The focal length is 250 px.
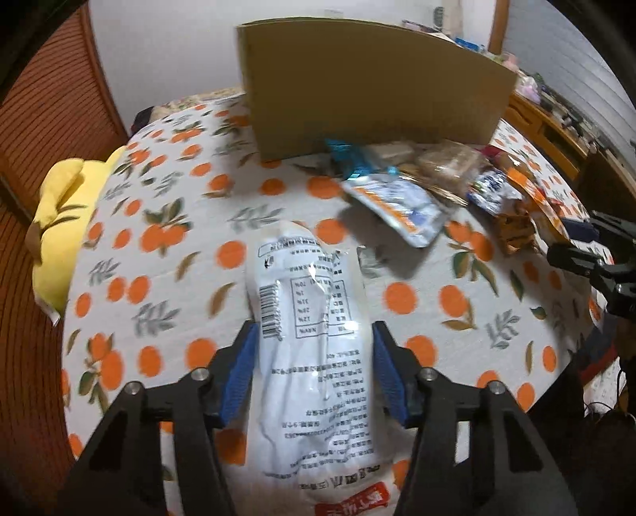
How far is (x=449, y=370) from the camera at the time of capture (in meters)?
0.112

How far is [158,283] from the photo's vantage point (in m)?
0.137

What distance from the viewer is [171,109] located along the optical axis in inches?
30.97

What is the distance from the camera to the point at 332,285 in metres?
0.122

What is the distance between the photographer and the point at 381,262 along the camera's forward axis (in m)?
0.147

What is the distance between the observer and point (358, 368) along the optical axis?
0.103 m

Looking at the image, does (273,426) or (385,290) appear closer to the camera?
(273,426)

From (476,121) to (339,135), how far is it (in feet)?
0.585

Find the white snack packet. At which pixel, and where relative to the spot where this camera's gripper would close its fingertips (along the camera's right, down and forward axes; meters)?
[310,349], offset (-0.002, 0.004, -0.025)

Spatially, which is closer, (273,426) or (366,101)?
(273,426)

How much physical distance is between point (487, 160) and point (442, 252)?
0.136 metres

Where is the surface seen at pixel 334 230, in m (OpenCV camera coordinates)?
(0.012, -0.022, 0.160)

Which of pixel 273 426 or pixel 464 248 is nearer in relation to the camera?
pixel 273 426

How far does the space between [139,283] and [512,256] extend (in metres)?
0.284

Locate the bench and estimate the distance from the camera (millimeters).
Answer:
(167, 278), 140 millimeters

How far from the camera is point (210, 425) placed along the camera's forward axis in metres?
0.060

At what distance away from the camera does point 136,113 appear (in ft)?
4.285

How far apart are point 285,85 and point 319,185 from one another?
8.3cm

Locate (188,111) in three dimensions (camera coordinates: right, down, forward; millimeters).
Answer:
(-197, -235, 284)
